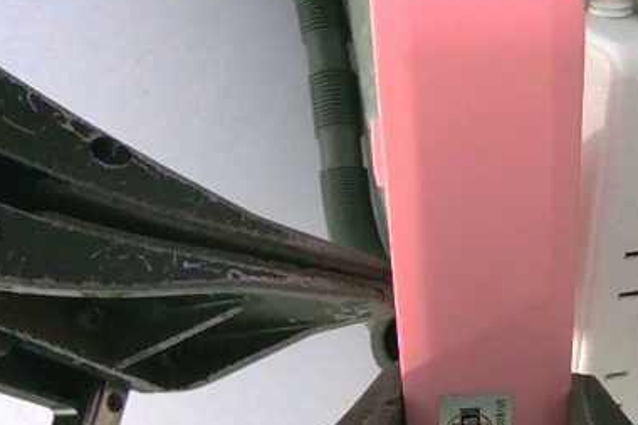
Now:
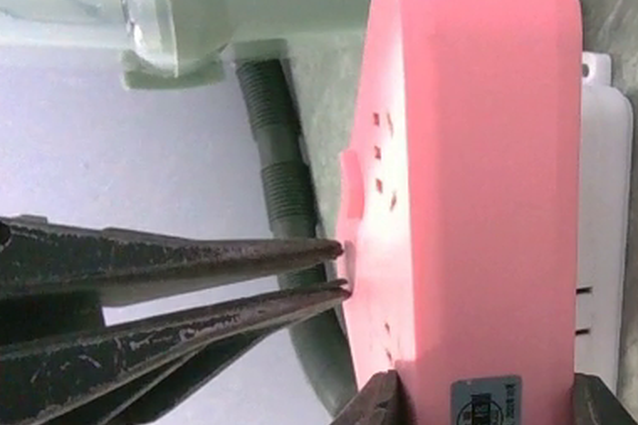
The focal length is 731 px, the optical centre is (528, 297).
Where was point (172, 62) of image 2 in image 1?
out of view
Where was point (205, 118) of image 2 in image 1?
[257, 19]
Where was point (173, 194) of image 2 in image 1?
[221, 94]
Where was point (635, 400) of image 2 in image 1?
out of view
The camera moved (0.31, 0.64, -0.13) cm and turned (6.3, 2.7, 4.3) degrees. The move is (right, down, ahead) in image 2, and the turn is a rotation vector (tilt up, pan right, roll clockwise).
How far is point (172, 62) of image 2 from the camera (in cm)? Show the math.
Same point in image 1: out of view, so can't triangulate
Depth by eye ≈ 27.9 cm
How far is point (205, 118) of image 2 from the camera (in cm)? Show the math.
Same point in image 1: (257, 19)
Lens distortion: small
Corrected for the turn = (257, 19) rotated by (-6.3, -2.7, -4.3) degrees = (210, 125)
Shift in y = 125 − 118 = 7 px, too small to triangulate
Depth by eye ≈ 75.5 cm
